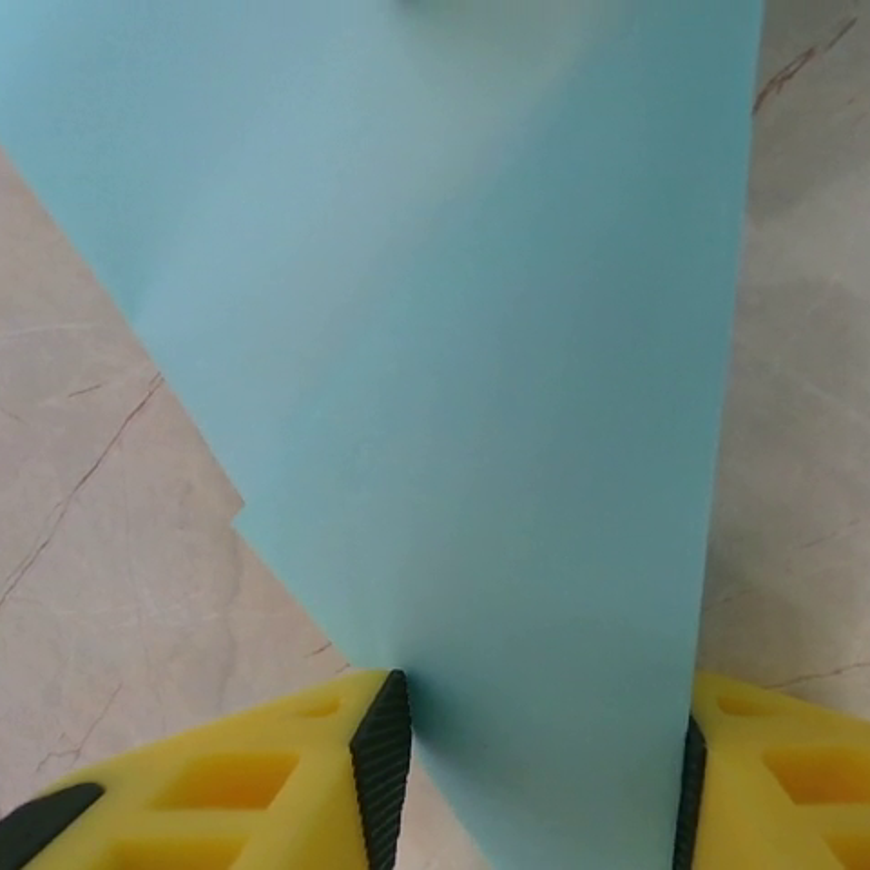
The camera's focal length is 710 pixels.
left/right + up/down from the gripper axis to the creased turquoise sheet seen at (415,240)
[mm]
15 mm to the left, then 54 mm up
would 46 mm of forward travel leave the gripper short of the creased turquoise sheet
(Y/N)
N
